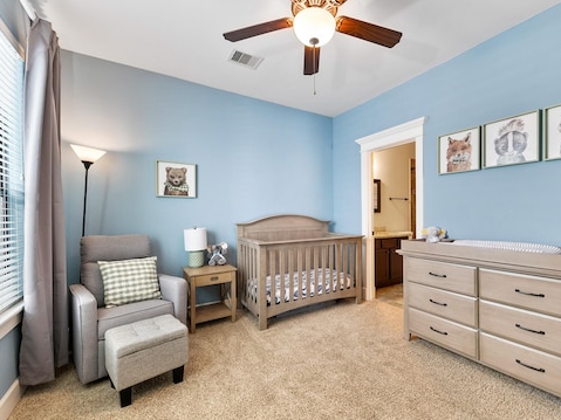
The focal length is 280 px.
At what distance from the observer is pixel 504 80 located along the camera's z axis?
217 cm

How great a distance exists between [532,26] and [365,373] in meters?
3.03

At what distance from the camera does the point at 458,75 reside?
2.54m

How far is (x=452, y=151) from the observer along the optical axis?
2.61m

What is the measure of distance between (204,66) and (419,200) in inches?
109

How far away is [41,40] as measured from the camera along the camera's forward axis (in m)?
2.14

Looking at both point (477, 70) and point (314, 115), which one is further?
point (314, 115)

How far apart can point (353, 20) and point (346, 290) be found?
9.35 ft

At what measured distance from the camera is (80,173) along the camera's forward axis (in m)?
2.98

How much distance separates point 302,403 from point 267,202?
8.34ft

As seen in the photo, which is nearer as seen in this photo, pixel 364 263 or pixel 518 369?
pixel 518 369

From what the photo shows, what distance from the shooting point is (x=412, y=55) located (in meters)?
2.58

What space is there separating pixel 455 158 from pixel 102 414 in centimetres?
339

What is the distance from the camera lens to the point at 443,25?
2.13 meters

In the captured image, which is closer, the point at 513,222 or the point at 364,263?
the point at 513,222

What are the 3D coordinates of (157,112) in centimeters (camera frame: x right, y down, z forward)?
(-133, -109, 330)

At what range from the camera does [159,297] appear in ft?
8.72

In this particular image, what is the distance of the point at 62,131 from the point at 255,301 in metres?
2.48

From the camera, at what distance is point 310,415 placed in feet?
5.43

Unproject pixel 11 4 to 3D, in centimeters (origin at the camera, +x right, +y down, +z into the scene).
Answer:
(-174, -136, 206)

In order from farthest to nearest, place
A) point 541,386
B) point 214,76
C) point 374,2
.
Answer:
1. point 214,76
2. point 374,2
3. point 541,386

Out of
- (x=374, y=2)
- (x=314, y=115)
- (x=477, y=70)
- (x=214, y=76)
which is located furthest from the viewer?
(x=314, y=115)

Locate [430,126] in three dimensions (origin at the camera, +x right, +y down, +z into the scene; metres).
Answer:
(1.65, -0.91, 2.83)
